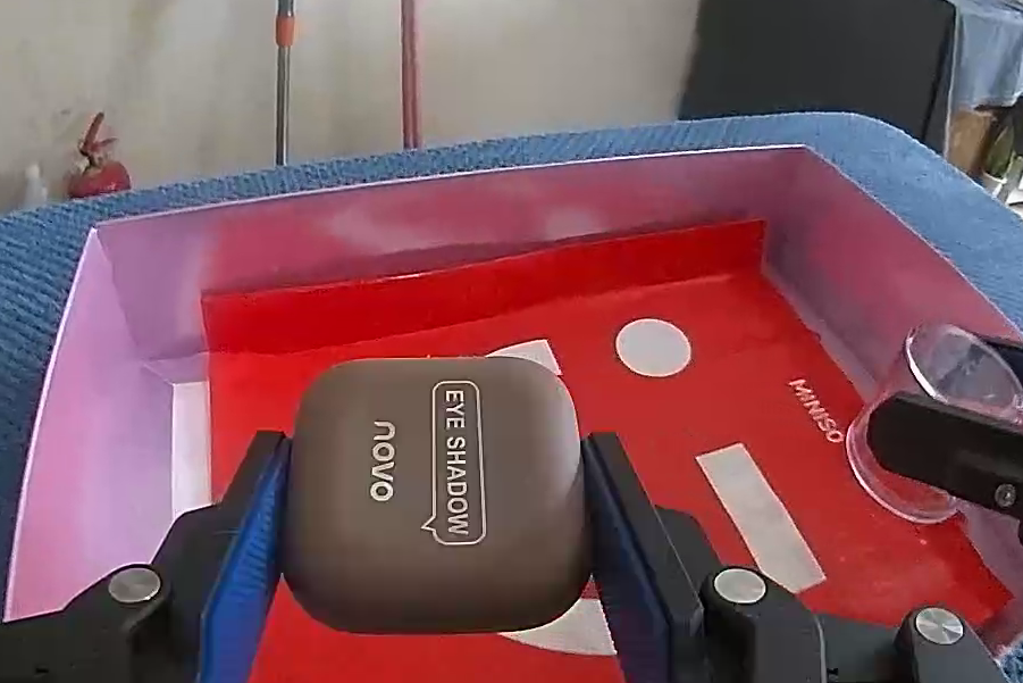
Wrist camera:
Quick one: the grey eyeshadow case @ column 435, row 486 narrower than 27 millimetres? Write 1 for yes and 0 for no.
0
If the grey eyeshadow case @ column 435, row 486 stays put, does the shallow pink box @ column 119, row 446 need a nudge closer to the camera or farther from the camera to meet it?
Closer
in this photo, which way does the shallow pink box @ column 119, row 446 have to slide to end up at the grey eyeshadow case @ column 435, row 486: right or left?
Right
